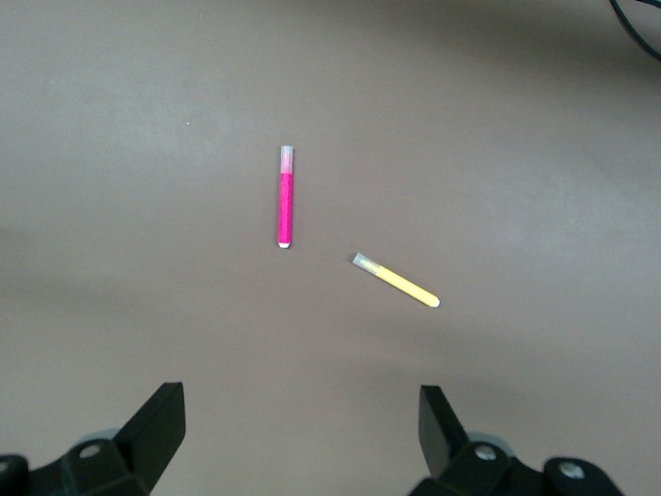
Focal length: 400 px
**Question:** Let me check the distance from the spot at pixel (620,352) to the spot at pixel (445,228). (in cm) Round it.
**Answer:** I'd say 32 cm.

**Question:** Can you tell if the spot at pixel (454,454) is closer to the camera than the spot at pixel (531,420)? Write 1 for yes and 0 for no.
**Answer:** 1

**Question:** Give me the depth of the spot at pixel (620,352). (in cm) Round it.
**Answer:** Somewhere near 58 cm.

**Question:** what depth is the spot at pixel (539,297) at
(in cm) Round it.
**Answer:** The camera is 56 cm from the spot at pixel (539,297).

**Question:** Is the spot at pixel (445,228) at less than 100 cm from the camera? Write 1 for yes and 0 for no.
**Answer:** 1

